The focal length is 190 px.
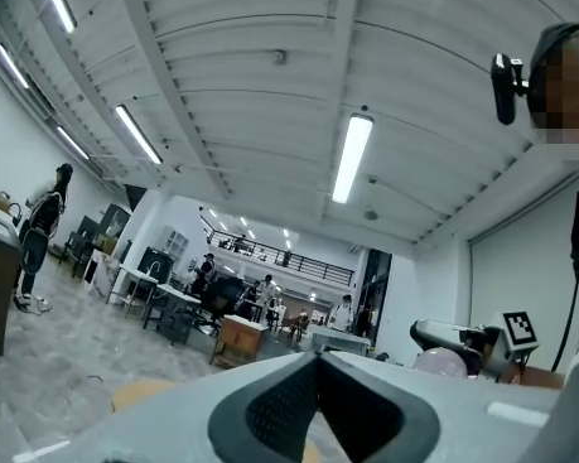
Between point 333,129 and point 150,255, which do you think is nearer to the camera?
point 333,129

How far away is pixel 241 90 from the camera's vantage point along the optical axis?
178.8 centimetres

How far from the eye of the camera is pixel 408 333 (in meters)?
2.450

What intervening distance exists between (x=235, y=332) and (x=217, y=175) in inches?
102.88

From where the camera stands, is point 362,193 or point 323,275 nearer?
point 362,193

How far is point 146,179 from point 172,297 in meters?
3.031

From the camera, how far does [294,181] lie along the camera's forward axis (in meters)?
2.855

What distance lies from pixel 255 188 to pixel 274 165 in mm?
815

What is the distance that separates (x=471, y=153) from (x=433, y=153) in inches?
15.21

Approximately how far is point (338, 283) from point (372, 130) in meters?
4.171

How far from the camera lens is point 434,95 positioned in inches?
44.06

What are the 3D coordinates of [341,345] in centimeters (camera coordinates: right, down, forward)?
(97.1, 221.6, 318.9)

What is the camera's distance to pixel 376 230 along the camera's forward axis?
10.458ft

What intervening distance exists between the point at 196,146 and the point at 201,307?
9.147 ft

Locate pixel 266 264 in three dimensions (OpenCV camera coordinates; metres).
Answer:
(-0.662, 0.928, 5.385)

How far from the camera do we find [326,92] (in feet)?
5.054

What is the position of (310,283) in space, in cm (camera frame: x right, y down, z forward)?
(57.8, 143.1, 508.0)

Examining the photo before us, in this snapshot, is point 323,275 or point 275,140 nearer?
point 275,140

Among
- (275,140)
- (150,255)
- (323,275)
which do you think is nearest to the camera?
(275,140)

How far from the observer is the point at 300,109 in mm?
1788

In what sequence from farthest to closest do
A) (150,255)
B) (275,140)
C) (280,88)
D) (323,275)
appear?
1. (323,275)
2. (150,255)
3. (275,140)
4. (280,88)

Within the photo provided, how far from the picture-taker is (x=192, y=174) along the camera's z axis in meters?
3.674

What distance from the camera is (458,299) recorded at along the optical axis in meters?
1.620
